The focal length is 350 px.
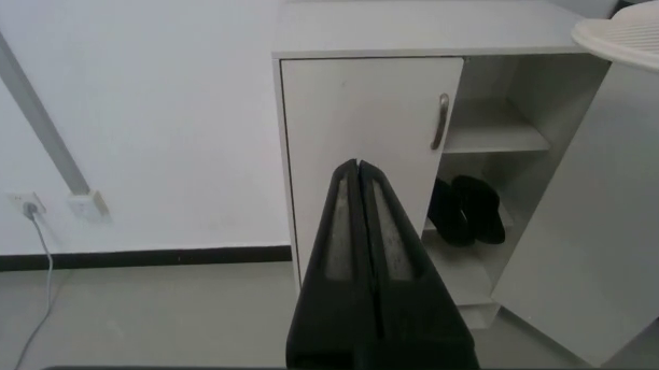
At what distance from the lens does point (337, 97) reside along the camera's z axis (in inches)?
18.38

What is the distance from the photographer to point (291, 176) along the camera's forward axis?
1.785 ft

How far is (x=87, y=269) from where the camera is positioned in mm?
1072

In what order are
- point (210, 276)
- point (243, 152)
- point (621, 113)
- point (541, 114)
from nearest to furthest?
point (621, 113), point (541, 114), point (243, 152), point (210, 276)

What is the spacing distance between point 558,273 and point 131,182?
3.210ft

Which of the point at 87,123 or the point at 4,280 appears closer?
the point at 87,123

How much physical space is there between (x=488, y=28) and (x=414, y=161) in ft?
0.709

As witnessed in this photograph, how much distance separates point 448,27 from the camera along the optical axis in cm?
50.9

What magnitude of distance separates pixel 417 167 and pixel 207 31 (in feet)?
1.539

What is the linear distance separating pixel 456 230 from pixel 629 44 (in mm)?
506

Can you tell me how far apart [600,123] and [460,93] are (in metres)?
0.296

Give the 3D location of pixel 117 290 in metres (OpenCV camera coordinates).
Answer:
(-0.612, 0.307, 1.018)

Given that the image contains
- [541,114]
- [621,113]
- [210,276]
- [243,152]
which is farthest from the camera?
[210,276]

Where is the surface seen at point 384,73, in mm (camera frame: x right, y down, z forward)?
(71, -142, 452)

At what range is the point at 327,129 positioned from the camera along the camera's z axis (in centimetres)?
49.7

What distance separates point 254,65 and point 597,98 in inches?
23.21

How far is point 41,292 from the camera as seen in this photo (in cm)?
102.0

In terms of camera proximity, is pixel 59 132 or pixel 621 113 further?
pixel 59 132

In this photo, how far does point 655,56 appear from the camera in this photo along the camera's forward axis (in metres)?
0.254

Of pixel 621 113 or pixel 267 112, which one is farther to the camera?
pixel 267 112

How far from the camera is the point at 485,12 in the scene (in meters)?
0.585

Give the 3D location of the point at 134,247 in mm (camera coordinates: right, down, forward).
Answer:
(-569, 184, 1028)

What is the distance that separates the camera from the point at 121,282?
3.397ft
